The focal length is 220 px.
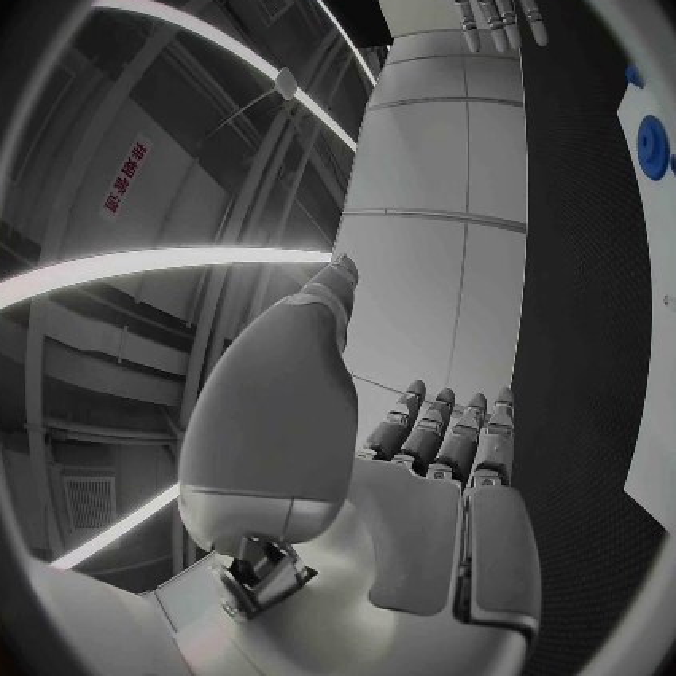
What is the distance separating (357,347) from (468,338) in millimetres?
608

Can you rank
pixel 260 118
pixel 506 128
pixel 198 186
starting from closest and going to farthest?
pixel 506 128 → pixel 198 186 → pixel 260 118

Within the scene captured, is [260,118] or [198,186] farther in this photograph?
[260,118]

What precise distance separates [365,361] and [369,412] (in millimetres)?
230

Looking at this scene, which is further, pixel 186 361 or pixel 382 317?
pixel 186 361

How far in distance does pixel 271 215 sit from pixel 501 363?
8.688ft

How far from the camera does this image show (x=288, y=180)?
235.9 centimetres

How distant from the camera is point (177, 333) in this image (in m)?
1.888

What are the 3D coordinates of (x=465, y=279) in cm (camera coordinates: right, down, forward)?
(65.0, -24.1, 96.8)

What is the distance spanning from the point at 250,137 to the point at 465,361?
112.03 inches

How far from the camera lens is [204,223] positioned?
1846 millimetres

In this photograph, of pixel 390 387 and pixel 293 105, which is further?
pixel 293 105

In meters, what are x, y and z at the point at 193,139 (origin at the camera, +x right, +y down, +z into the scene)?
(-1.483, -1.583, 1.529)

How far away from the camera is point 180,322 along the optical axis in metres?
1.902

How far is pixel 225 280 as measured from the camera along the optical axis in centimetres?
202.0

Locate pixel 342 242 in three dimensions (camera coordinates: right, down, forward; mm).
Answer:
(29, -499, 1351)

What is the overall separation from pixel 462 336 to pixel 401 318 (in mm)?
327

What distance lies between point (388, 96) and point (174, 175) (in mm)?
2011

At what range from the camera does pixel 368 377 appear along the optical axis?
1.177 metres

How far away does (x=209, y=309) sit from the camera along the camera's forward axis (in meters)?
1.719

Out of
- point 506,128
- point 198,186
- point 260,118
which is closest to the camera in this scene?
point 506,128

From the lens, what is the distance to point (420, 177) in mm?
1145

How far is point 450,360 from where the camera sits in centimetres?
97.1
